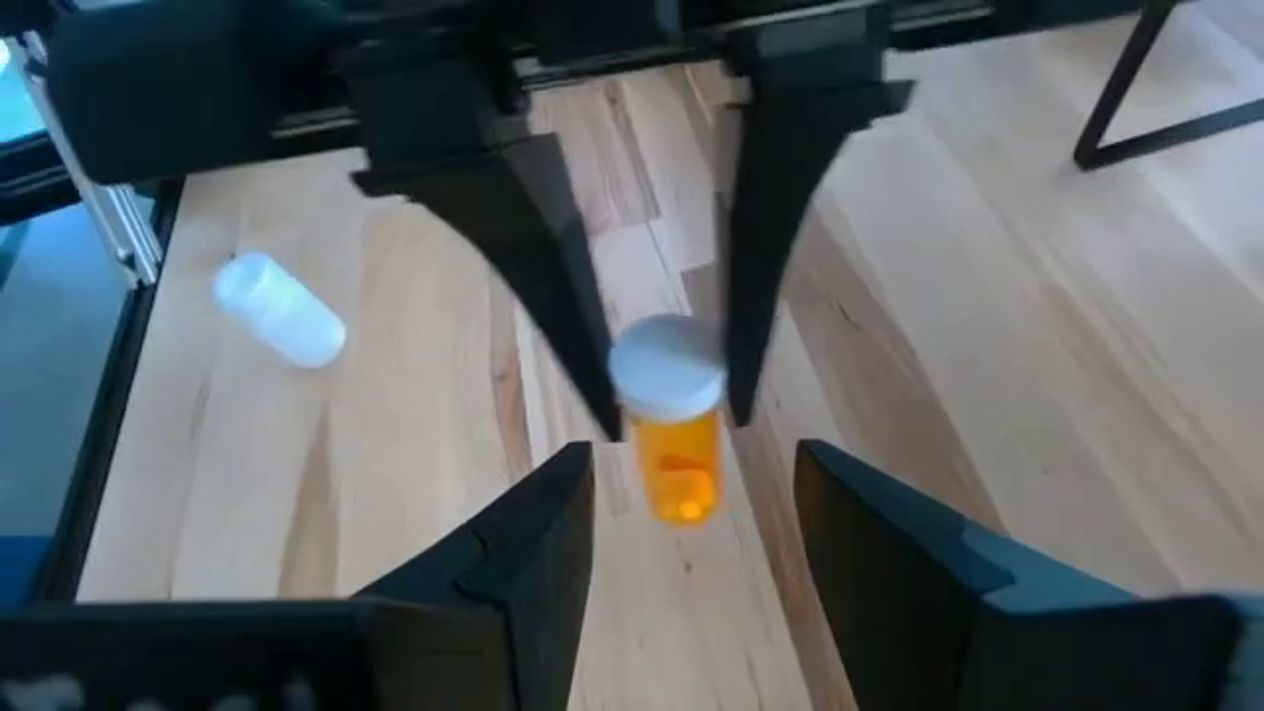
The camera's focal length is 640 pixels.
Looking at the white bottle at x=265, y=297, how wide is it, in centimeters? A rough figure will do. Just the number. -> 3
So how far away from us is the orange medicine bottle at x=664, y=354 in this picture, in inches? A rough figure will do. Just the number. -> 5
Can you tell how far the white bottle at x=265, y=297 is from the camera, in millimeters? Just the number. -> 296
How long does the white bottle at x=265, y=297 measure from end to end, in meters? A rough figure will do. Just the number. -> 0.07
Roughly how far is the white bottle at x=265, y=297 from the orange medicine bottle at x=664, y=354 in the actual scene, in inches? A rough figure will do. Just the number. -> 10
